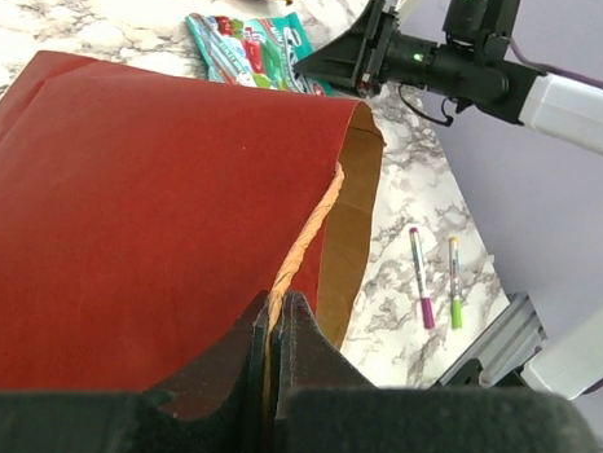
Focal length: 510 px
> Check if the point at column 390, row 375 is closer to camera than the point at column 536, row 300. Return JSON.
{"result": true}
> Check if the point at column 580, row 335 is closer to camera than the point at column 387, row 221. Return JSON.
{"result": true}
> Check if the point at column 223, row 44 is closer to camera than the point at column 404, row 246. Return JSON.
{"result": true}
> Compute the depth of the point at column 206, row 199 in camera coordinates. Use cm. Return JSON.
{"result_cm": 20.1}
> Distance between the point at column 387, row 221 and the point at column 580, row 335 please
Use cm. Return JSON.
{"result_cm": 27.4}
